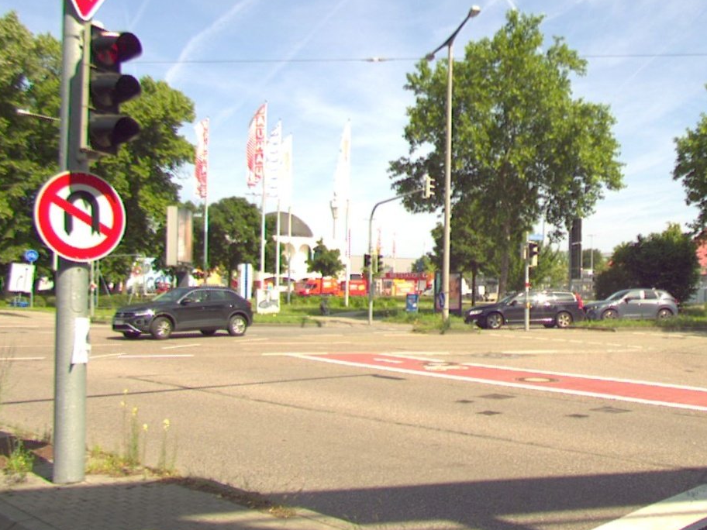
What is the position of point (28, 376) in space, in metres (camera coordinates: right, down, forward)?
(-5.53, 1.88, 14.47)

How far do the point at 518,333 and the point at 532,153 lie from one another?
9.28 metres

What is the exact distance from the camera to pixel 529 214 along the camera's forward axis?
3984cm

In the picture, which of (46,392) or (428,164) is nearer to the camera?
(46,392)

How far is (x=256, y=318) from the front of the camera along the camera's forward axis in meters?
25.8

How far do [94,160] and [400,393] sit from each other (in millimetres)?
55987

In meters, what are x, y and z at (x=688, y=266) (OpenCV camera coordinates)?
(20.06, 0.11, 43.99)

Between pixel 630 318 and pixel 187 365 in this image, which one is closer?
pixel 187 365

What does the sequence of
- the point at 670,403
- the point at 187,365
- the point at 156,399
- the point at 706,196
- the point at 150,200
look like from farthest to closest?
the point at 150,200 > the point at 706,196 > the point at 187,365 > the point at 156,399 > the point at 670,403

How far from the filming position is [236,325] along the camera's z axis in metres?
25.3

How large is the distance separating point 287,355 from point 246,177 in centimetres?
2947

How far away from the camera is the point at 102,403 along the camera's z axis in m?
10.7

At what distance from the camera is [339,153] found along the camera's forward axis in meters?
50.6

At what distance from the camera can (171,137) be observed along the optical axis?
66416 mm

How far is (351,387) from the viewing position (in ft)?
40.4

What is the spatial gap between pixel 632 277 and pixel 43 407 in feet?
131

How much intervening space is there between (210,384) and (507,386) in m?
4.76

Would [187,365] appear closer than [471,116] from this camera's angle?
Yes

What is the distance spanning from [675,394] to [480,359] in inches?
265

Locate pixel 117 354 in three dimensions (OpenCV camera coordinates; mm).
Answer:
(-5369, 2035, 19112)

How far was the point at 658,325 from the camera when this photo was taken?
26.8 meters

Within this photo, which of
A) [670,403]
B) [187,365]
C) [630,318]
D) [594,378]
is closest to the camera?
[670,403]

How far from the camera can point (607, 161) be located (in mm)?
35934
